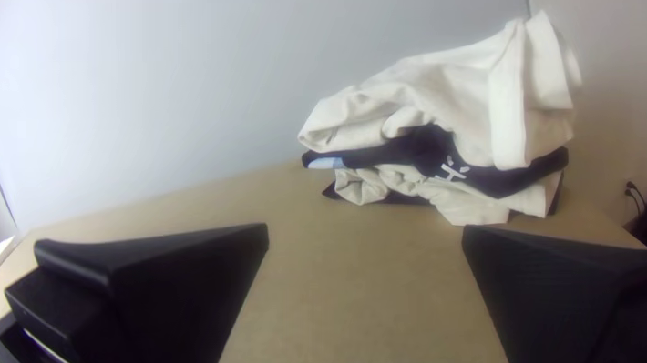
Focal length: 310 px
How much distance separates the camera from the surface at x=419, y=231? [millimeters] Approx. 305 mm.
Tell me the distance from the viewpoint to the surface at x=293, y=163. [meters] Approx. 0.560 m.
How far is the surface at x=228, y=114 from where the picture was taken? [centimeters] Approx. 63.4 cm.
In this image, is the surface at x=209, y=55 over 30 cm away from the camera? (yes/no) Yes.
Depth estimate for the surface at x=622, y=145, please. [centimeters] Approx. 69.5 cm.
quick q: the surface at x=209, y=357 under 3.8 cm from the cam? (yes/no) No.
